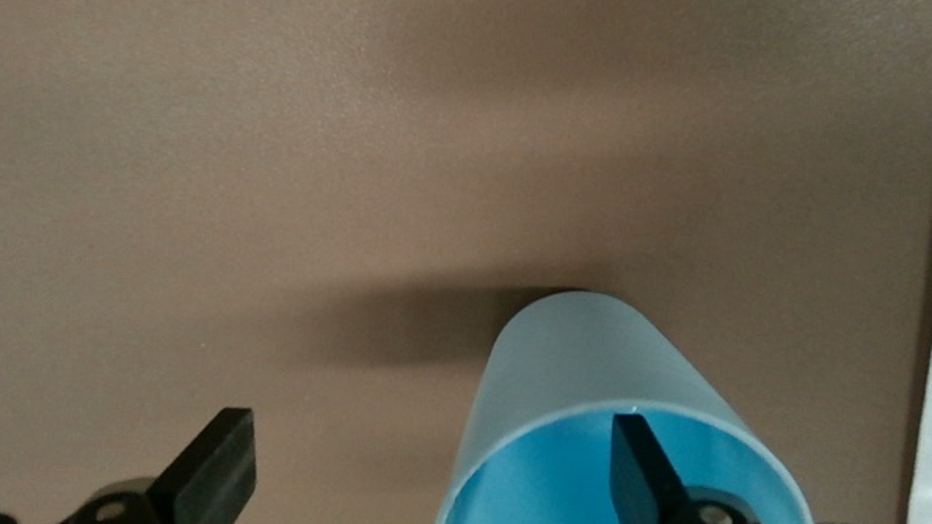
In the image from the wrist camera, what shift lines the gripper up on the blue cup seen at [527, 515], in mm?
26 right and 24 down
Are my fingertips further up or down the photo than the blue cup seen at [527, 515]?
up
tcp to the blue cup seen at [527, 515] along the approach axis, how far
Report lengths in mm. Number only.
6
